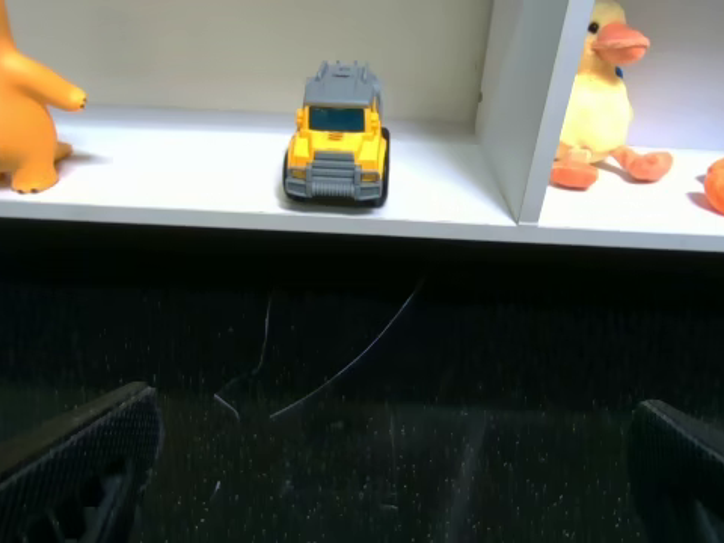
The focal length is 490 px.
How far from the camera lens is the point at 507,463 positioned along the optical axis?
0.259 m

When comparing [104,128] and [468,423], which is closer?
[468,423]

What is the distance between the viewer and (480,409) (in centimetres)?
28.9

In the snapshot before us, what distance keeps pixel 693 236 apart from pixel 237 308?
0.302m

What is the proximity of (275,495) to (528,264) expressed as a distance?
288mm

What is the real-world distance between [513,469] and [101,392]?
0.239 meters

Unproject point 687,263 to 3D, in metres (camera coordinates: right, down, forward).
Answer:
(0.295, -0.007, 0.436)

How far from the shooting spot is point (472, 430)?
276mm

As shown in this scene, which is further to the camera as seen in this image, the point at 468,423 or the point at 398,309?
the point at 398,309

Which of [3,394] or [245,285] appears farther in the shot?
[245,285]

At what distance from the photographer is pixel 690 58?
1.226 ft

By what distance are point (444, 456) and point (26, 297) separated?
32.1 cm

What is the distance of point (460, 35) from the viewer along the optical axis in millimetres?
407

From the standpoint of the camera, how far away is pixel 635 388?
30.8 cm

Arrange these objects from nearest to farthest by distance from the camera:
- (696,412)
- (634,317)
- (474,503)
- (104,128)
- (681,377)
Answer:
(474,503) < (696,412) < (681,377) < (634,317) < (104,128)

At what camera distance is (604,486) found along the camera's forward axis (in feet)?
0.817

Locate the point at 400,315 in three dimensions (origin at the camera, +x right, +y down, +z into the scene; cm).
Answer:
(2.9, 3.3, 36.1)

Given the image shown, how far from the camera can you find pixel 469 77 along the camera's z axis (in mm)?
425

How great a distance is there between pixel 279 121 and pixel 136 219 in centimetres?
18.0

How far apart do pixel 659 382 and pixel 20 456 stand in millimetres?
345

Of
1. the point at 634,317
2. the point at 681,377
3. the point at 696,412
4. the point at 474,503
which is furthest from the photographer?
the point at 634,317

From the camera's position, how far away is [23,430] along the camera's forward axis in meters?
0.267

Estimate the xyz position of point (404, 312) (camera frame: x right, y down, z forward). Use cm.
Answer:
(3.2, 3.1, 36.5)
